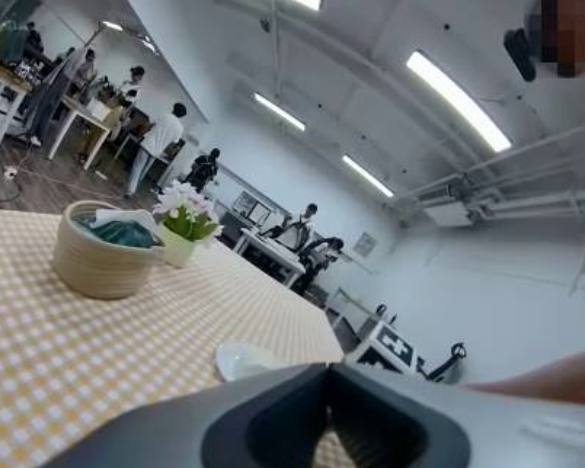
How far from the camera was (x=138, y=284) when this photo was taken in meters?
0.344

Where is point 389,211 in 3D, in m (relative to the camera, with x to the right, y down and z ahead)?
(2.433, -0.604, 5.221)

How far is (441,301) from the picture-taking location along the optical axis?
2.668 m

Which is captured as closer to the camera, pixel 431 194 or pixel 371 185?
pixel 431 194

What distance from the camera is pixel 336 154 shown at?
488.3 centimetres

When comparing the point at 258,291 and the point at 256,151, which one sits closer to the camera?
the point at 258,291

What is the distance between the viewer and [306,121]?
15.120 feet

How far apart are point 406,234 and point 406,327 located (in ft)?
8.931

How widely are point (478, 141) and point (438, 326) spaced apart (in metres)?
2.580

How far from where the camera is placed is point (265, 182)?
5.152 meters

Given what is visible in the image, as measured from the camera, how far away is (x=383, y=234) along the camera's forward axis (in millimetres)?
5206

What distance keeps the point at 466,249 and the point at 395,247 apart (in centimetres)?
232.6

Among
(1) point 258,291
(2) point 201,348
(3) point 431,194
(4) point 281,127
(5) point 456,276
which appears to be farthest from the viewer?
(4) point 281,127

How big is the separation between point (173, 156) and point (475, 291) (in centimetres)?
653.1

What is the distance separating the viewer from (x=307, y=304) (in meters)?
1.113

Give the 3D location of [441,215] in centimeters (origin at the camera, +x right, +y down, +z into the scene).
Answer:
(254.0, -35.7, 326.3)

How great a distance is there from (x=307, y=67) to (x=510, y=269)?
424.1 cm

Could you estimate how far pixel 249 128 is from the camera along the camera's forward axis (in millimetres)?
5159

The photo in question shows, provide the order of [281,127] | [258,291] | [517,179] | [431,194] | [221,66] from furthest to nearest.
[281,127]
[221,66]
[431,194]
[517,179]
[258,291]

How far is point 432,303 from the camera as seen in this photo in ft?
9.260

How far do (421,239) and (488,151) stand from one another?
2448mm

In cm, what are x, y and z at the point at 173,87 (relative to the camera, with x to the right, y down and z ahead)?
(-260.5, -315.9, 412.7)

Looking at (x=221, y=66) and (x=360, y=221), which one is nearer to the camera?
(x=221, y=66)
